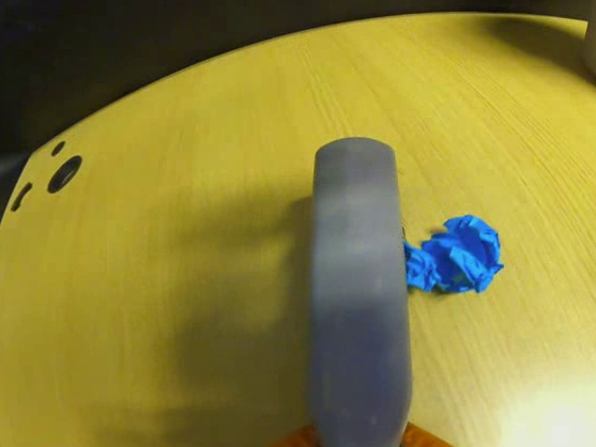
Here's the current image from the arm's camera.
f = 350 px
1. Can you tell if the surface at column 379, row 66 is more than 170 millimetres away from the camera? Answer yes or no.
yes
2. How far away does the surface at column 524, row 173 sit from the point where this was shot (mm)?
about 176 millimetres
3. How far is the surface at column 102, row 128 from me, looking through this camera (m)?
about 0.362 metres
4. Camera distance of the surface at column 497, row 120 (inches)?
about 8.2 inches
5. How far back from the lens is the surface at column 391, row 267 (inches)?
about 4.4 inches
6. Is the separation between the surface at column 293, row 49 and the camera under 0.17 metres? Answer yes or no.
no
